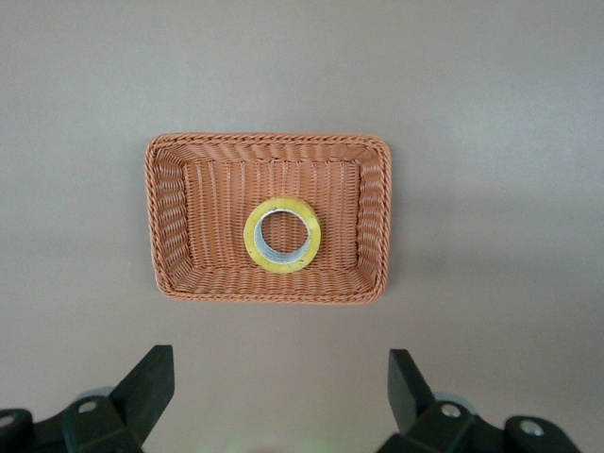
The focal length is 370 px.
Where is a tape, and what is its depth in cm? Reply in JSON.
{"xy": [276, 261], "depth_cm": 54.9}
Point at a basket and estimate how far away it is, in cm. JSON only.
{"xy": [209, 179], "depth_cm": 57.1}
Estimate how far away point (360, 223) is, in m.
0.578
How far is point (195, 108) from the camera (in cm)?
55.1
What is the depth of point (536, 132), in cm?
55.0
